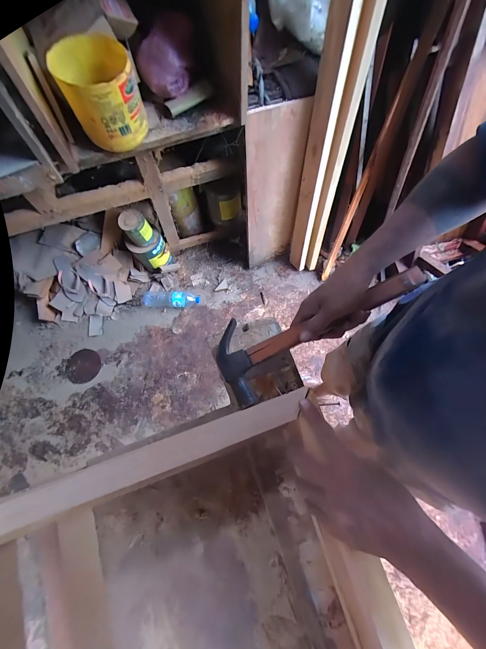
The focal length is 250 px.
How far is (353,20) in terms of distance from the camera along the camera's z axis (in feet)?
2.24

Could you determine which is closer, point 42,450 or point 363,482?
point 363,482

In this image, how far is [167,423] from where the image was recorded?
1.09 meters

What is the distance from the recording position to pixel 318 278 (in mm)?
1356

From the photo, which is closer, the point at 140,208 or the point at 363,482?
the point at 363,482

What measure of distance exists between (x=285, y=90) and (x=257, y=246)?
1.931 ft

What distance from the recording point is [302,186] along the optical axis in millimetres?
1053

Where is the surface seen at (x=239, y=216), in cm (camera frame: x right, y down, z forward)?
(-1.8, -54.4, 128.0)

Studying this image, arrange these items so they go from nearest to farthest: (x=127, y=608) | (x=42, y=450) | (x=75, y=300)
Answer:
(x=127, y=608) → (x=42, y=450) → (x=75, y=300)

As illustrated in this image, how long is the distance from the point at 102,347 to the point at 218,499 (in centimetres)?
110.1

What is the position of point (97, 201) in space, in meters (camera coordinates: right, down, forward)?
(-0.536, -0.454, 0.946)

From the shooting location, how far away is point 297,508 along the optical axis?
1.182 ft

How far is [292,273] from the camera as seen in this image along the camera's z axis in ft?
4.47

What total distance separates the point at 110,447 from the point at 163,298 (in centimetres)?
70.4

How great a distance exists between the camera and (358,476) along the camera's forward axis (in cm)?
27.3

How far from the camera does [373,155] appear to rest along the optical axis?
45.02 inches

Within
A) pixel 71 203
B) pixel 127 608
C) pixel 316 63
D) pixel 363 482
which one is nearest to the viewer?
pixel 363 482

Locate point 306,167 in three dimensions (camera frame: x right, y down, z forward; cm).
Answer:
(24.6, -60.8, 98.2)

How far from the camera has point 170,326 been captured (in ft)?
4.20

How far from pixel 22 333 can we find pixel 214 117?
128.4 centimetres

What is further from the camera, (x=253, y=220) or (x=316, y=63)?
(x=253, y=220)

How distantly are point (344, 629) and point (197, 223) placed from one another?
1405 millimetres

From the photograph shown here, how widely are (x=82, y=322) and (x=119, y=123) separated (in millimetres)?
972
